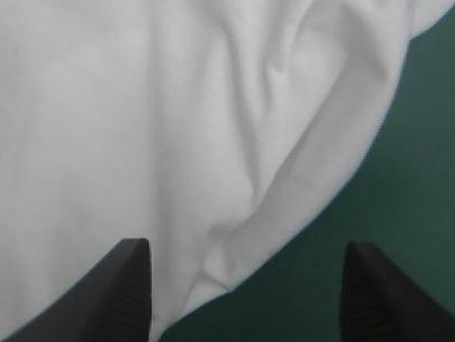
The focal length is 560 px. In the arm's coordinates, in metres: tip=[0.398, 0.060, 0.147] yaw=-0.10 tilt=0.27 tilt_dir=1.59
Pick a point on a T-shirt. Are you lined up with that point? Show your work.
T-shirt: at (164, 66)
Going straight down, the gripper lands at: (249, 211)
Offset right in the picture ≈ -0.029 m
Offset up in the picture ≈ 0.047 m
Picture right, in the arm's axes = (cos(yaw), sin(yaw)) = (cos(-0.10), sin(-0.10)) = (0.995, -0.100)
Picture up, in the arm's axes = (-sin(yaw), cos(yaw)) = (0.100, 0.995)
Move = offset right × picture right + offset up × picture up = -0.029 × (0.995, -0.100) + 0.047 × (0.100, 0.995) = (-0.024, 0.050) m
New position = tip + move = (0.398, 0.060) + (-0.024, 0.050) = (0.374, 0.110) m
Distance to move = √((-0.024)² + 0.050²) = 0.055 m
Lined up (within 0.02 m)? 0.055 ≥ 0.02, so no
